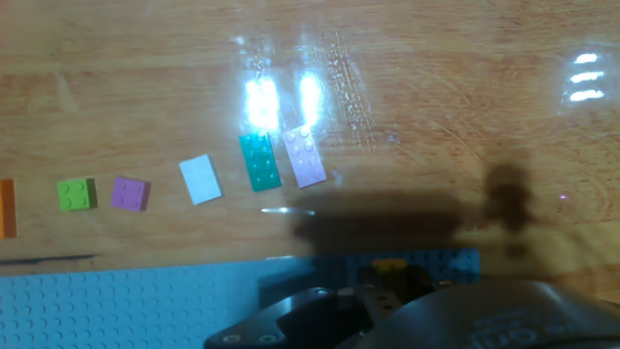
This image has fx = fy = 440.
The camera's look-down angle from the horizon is 87°.
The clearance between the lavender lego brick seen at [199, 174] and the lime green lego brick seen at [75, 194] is 2 inches.
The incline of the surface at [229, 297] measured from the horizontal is 1°.
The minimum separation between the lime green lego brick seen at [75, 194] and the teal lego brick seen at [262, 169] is 3 inches.
